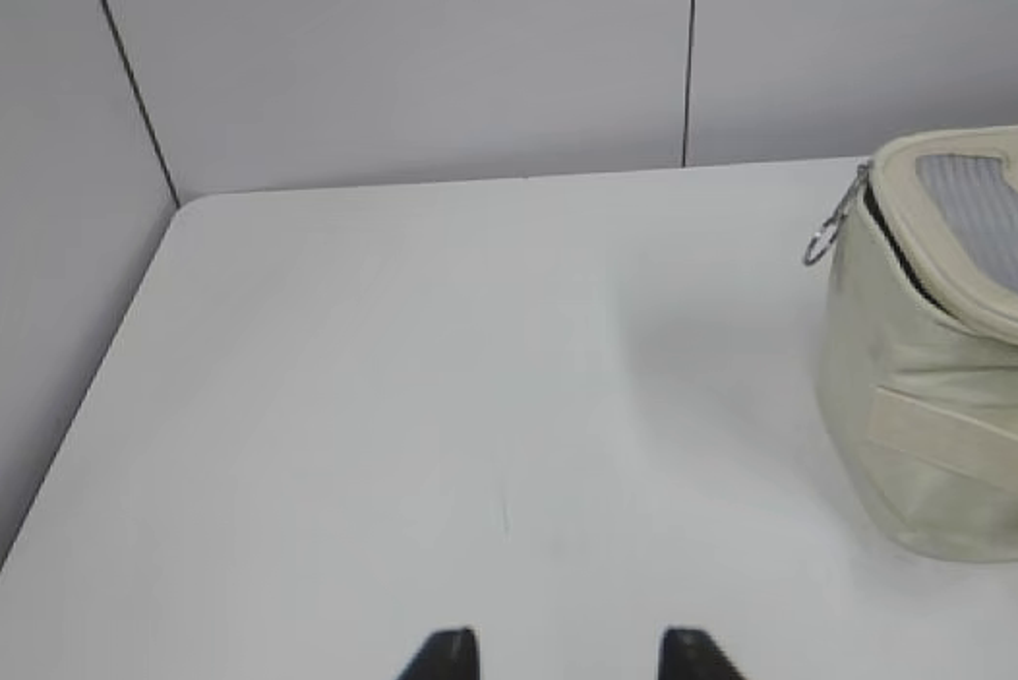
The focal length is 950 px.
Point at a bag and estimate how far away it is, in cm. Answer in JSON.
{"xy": [993, 363], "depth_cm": 36.2}
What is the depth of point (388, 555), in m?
0.461
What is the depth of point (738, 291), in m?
0.599
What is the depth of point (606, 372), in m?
0.549
